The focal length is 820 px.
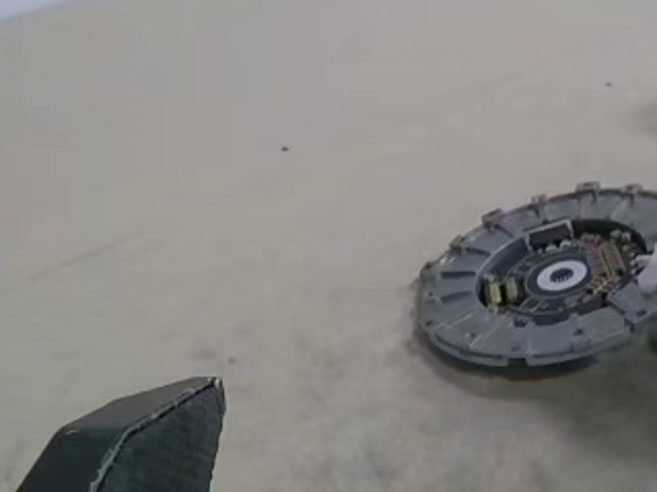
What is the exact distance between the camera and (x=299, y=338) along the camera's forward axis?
10.05 inches

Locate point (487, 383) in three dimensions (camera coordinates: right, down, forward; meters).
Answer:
(0.045, 0.039, 0.224)

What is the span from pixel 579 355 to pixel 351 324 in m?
0.08

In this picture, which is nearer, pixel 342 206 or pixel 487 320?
pixel 487 320

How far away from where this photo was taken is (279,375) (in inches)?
9.51

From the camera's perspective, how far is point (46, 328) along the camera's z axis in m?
0.28

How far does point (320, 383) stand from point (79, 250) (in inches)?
5.28

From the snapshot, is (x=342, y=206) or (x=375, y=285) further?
(x=342, y=206)

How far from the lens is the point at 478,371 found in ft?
0.75

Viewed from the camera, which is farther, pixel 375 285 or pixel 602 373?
pixel 375 285

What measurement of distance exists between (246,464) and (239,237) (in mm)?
121

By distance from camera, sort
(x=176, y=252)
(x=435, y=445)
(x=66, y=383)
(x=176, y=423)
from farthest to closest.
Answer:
1. (x=176, y=252)
2. (x=66, y=383)
3. (x=435, y=445)
4. (x=176, y=423)

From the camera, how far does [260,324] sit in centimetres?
26.5

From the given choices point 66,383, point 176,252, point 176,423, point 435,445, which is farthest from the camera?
point 176,252

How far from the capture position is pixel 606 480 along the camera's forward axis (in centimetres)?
18.7

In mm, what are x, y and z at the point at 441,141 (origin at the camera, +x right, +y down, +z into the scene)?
(51, -47, 365)

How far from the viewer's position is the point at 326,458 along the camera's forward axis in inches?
8.23

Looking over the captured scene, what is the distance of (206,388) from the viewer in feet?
0.32

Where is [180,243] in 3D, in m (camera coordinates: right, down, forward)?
(-0.055, 0.000, 0.317)

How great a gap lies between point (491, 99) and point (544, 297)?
0.18 metres

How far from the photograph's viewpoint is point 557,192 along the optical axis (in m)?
0.31

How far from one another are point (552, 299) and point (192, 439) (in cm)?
16.5

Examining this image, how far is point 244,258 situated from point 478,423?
12.2cm
